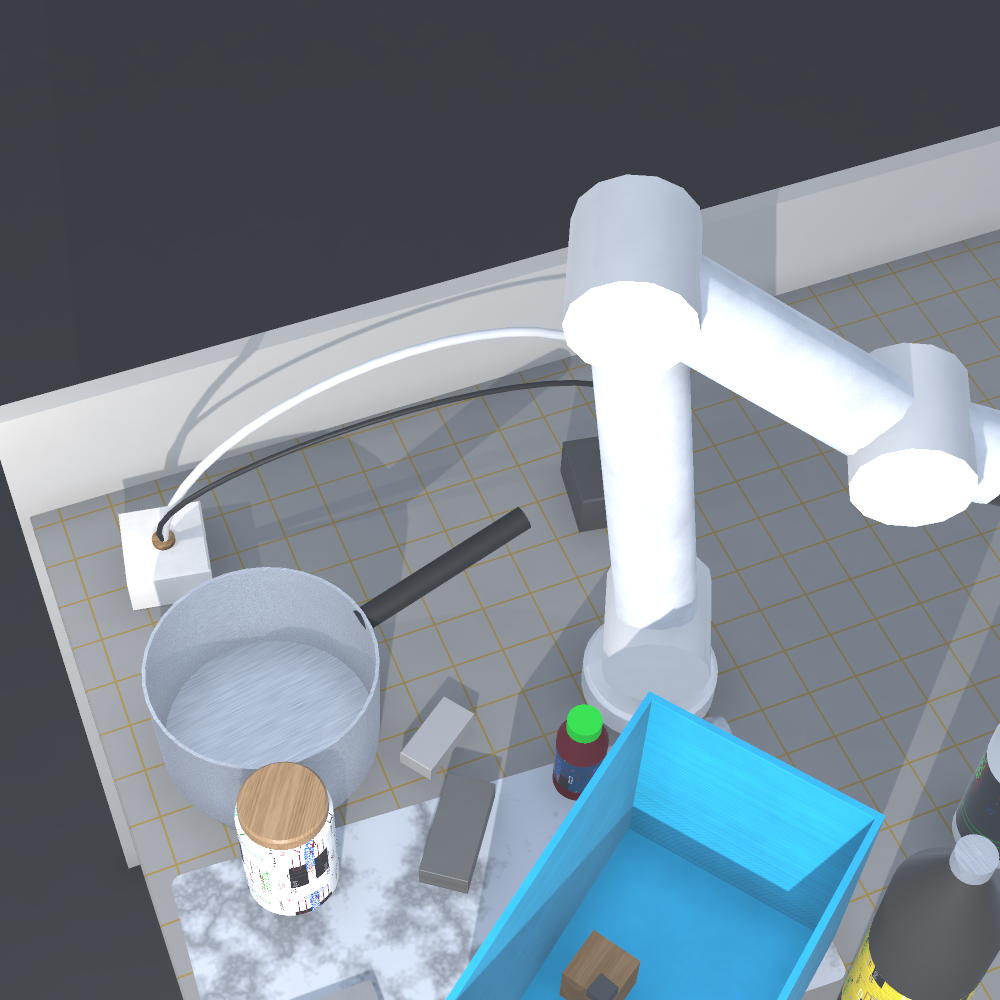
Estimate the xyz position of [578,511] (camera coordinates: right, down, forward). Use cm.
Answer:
(7.6, 1.1, 175.0)

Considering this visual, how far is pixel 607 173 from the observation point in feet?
10.459

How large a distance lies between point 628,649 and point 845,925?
295mm

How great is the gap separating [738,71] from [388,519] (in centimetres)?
187.1

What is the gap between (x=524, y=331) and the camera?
5.063 feet

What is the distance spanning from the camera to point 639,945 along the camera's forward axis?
4.948 ft

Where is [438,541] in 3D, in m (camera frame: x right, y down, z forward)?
(-0.059, 0.040, 1.755)

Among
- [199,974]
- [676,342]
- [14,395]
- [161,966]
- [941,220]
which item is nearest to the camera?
[676,342]

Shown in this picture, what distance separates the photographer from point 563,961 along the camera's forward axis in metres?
1.498

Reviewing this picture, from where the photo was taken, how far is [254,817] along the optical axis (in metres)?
1.425

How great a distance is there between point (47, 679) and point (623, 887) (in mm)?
1247

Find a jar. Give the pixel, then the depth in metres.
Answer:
(287, 838), 1.415 metres

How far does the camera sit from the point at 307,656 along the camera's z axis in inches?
65.68

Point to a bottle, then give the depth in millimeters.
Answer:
[932,927], 1259 millimeters

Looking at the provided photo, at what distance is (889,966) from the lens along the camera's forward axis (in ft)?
4.324

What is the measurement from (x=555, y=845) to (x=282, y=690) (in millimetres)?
409

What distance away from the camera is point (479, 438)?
183.3 cm

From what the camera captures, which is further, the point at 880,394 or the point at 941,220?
the point at 941,220
